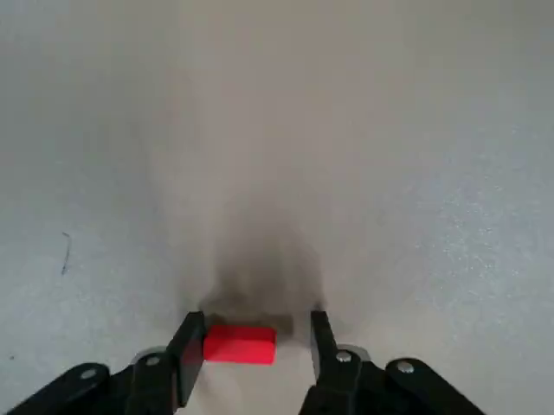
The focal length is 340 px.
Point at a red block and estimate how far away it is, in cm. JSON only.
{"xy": [228, 343], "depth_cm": 14.8}
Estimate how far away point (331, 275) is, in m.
0.15
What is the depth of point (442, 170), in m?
0.14
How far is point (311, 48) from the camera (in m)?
0.14
